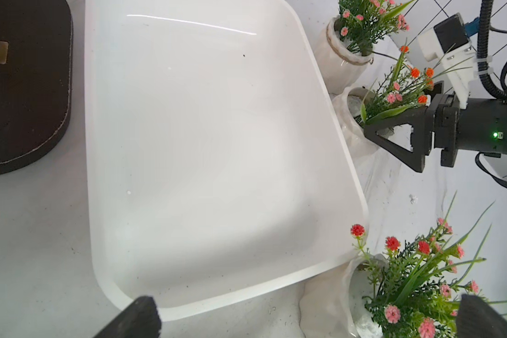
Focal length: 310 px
> If the camera pans right, does the flower pot located at (339, 64) leave the frame earlier or later than whatever is at the centre right now?
Later.
> Does dragging the potted gypsophila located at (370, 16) leftward take it away from the middle of the image?
No.
